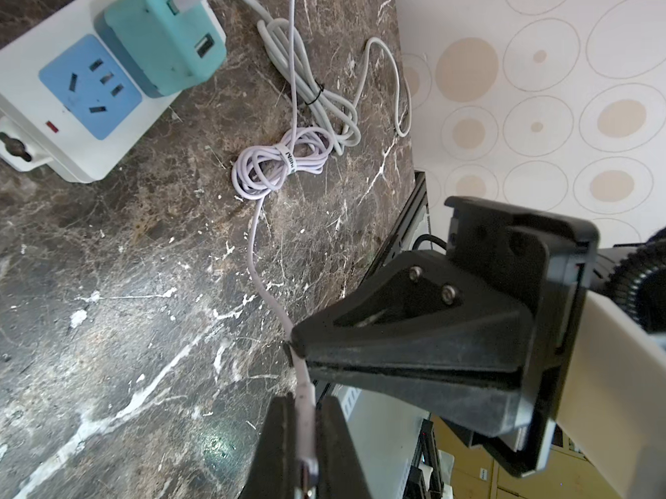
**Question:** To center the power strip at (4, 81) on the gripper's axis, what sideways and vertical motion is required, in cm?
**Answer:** Adjust 11.7 centimeters left and 7.6 centimeters up.

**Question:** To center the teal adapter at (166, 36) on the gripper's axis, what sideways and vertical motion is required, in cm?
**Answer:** Adjust 5.8 centimeters left and 9.0 centimeters up.

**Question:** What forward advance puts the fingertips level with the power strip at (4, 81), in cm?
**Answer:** Around 7.8 centimeters to go.

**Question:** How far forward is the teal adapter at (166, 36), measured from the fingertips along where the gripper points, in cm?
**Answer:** 9.7 centimeters ahead.

